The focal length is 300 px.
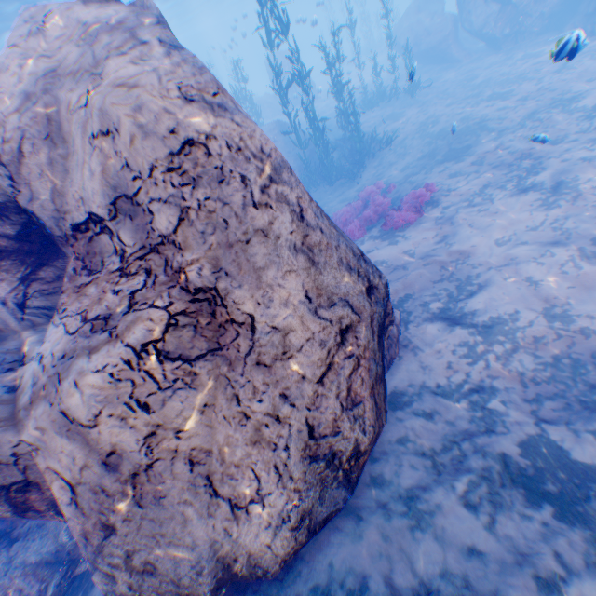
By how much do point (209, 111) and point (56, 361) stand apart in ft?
9.46

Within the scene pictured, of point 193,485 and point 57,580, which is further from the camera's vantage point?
point 57,580

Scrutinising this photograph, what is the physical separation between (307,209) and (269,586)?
3886mm

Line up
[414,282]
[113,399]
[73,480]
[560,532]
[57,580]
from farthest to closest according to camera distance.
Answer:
[414,282] > [57,580] > [560,532] > [73,480] > [113,399]

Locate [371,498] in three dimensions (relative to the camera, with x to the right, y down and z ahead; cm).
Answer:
(87, 239, 354)

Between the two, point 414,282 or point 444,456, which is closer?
point 444,456

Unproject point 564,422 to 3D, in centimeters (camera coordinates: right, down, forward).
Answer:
(386, 180, 431)

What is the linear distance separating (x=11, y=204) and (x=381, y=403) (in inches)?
200

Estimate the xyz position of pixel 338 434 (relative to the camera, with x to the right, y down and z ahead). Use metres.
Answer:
(0.40, 1.35, 2.95)

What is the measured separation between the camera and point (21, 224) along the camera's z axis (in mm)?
3855

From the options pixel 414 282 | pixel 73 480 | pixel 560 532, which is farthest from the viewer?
pixel 414 282

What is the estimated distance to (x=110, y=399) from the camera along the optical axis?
2.63 metres

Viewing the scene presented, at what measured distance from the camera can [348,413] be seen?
299cm

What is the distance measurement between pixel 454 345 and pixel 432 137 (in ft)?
40.2

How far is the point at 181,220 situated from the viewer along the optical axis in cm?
288

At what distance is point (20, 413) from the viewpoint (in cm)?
303

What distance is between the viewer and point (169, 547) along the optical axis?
294 centimetres

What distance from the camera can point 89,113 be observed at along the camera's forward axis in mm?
2859

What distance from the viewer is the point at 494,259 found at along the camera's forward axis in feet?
23.6

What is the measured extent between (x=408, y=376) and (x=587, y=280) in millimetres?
4241

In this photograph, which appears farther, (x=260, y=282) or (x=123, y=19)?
(x=123, y=19)

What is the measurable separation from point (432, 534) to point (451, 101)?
19397 mm

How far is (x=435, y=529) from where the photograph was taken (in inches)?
127
